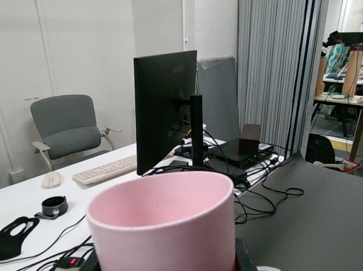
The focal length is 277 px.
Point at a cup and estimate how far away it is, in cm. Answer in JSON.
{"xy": [166, 251], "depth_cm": 9.7}
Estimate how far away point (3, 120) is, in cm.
189.0
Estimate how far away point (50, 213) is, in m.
0.842
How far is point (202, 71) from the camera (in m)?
2.181
